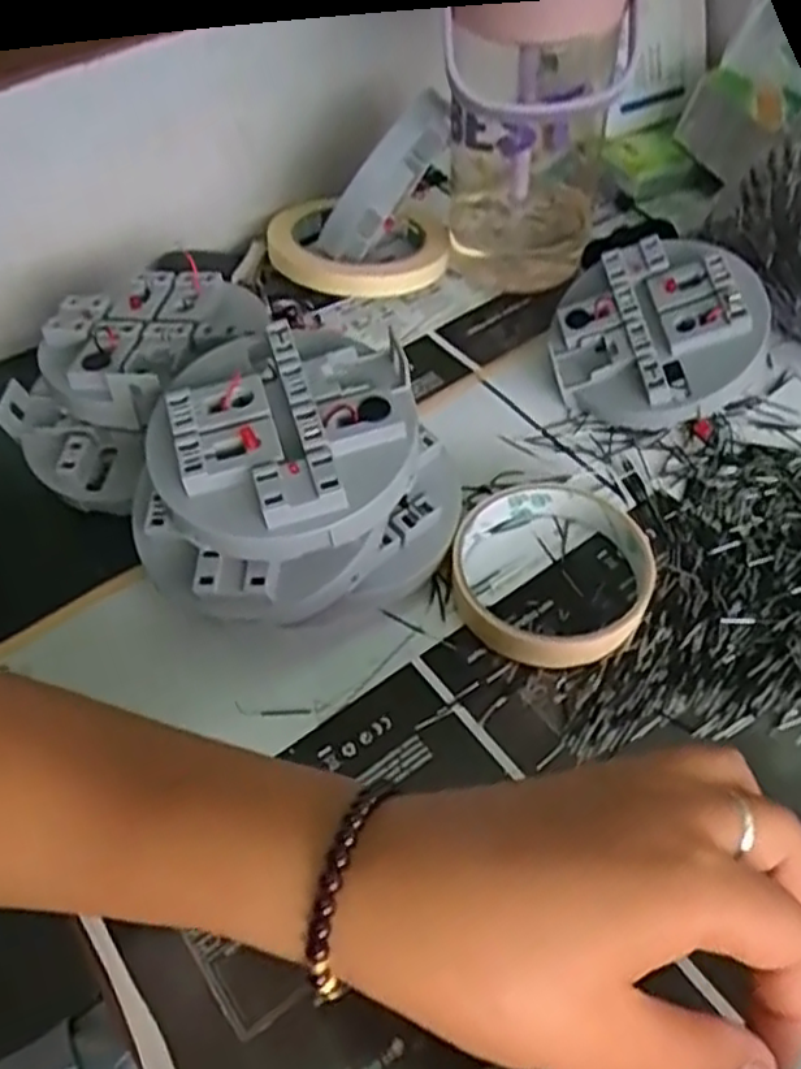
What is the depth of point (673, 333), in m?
0.40
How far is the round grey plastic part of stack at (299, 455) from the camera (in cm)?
31.9
